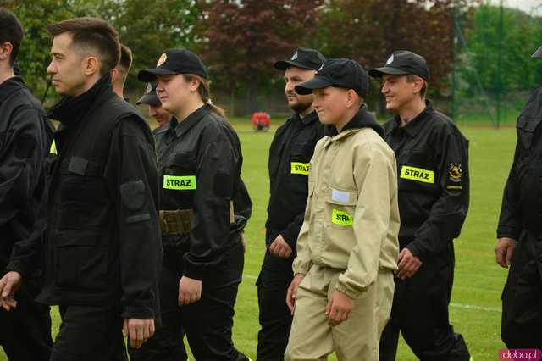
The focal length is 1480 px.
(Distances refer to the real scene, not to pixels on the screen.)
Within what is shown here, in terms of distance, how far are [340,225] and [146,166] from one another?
1468mm

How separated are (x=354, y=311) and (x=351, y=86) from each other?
4.36 feet

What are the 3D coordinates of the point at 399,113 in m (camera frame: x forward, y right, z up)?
(10.70, 0.93, 0.49)

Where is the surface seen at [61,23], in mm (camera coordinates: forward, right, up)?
(7270, -1032, 774)

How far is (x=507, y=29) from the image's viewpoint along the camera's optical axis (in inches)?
2857

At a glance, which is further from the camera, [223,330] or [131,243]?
[223,330]

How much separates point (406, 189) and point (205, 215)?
1933mm

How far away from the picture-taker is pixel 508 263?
33.6ft

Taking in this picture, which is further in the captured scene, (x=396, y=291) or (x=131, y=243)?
(x=396, y=291)

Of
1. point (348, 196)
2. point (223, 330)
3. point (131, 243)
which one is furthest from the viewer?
point (223, 330)

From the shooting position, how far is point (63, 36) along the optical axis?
7238 millimetres

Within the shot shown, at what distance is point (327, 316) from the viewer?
800cm

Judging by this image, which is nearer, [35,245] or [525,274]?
[35,245]

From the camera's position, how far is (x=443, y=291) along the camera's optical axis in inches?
404

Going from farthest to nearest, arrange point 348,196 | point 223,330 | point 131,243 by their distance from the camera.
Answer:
point 223,330 > point 348,196 > point 131,243

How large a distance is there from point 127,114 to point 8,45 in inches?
95.4

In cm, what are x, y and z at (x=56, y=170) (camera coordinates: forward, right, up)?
(714, -104, 5)

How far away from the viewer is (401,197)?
33.8ft

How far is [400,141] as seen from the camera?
10.7 metres

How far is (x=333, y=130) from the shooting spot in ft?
28.5

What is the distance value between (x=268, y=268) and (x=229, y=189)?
73.1 inches

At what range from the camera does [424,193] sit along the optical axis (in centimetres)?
1028

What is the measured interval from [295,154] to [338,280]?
294 centimetres
